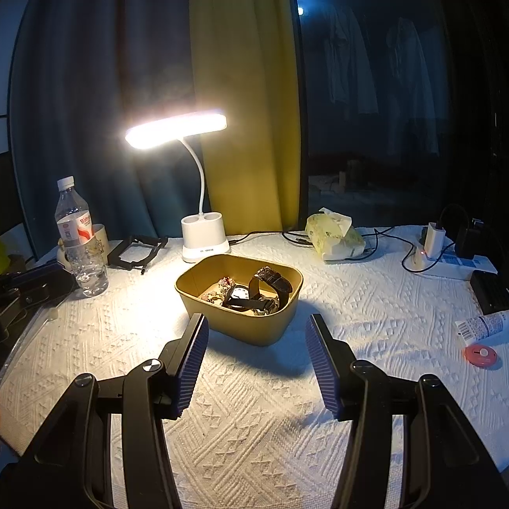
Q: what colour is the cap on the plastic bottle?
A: white
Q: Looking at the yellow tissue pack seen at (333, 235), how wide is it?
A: 8.3 centimetres.
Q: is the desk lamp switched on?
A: yes, the lamp is lit up.
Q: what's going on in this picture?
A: a two-jawed gripper is reaching over a cloth-covered table with a lit desk lamp, a bin holding a few watches, a plastic bottle and some other bits and pieces.
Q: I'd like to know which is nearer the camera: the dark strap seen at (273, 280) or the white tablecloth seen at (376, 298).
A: The dark strap.
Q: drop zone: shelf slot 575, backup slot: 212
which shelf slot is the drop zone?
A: the drop zone is shelf slot 575.
